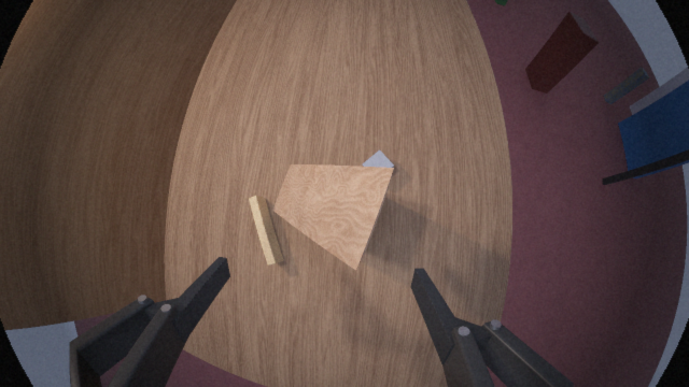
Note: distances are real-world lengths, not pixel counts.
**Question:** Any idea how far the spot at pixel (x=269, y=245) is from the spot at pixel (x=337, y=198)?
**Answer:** Approximately 13.0 centimeters

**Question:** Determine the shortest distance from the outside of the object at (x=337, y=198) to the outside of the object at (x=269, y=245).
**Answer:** Approximately 0.6 centimeters

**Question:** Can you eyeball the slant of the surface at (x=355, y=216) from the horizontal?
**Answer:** Approximately 47°

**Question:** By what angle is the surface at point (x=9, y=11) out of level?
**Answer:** Approximately 90°

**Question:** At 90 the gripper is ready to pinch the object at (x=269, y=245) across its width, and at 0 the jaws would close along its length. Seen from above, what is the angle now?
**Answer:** Approximately 68°

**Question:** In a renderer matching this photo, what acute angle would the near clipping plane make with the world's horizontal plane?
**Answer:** Approximately 12°

